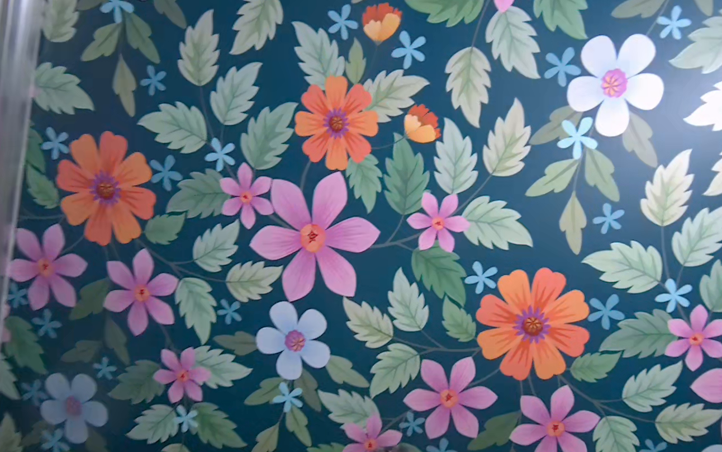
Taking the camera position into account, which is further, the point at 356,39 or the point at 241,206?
the point at 241,206

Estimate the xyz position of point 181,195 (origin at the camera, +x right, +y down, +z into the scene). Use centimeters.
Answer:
(-19.4, -2.9, 43.7)

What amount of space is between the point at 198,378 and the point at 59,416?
19.1cm

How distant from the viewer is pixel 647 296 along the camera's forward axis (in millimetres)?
359

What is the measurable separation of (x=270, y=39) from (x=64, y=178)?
0.276 meters

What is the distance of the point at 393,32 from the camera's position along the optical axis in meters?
0.386

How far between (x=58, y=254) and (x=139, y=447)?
23.6 cm

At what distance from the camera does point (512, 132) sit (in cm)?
37.2

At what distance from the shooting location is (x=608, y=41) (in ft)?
1.150

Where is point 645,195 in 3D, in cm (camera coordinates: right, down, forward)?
(28.6, -2.9, 35.2)

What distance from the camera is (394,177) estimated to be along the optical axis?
0.396 metres

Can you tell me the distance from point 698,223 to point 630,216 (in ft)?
0.216

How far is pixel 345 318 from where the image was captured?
1.371 ft

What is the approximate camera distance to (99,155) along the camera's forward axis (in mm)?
451

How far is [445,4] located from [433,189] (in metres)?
0.168

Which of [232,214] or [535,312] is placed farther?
[232,214]

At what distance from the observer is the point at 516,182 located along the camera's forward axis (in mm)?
375

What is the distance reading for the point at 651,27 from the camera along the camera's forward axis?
34.3 centimetres

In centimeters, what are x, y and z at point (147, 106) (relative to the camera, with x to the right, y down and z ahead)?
(-22.5, -11.8, 43.7)

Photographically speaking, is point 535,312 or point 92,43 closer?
point 535,312

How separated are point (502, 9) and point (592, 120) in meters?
0.134
